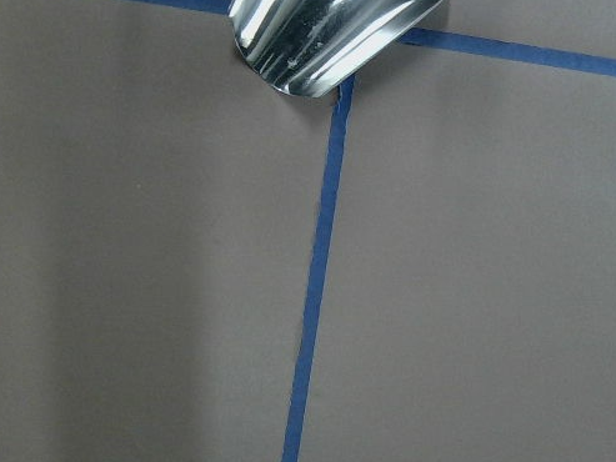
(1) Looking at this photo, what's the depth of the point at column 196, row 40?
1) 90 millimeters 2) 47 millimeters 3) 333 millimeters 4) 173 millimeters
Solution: 3
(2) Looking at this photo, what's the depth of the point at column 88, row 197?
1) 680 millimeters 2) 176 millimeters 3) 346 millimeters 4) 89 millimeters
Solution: 3
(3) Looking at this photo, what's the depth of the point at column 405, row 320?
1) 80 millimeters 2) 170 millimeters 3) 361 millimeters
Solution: 3
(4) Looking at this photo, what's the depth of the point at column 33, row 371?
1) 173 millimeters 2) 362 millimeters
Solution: 2
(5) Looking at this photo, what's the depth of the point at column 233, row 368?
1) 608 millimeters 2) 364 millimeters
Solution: 2
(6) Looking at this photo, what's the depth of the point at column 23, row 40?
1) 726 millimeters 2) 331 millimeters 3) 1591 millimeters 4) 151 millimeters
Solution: 2
